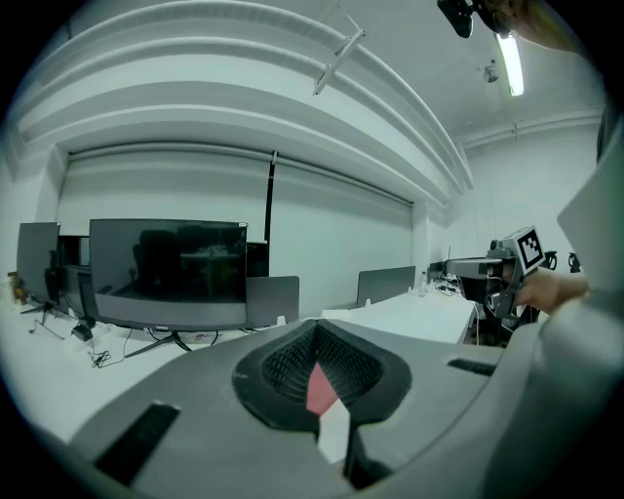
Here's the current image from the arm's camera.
Operator: Guess how far pixel 194,239 is from the lens. Measure in centimeters. Roughly is fine.
Robot: That's 38 cm.
Operator: how much behind pixel 350,359 is pixel 373,143
Measure in centimeters. Roughly is fine.
Robot: By about 93 cm.
Operator: What depth would a depth sensor at the camera report for pixel 388,237 (centimeters)? Roughly is fine.
Robot: Roughly 148 cm from the viewpoint.
Operator: What's the distance between pixel 443,173 and pixel 194,239 (centimeters)? Roughly is fine.
Robot: Around 214 cm, point to point.
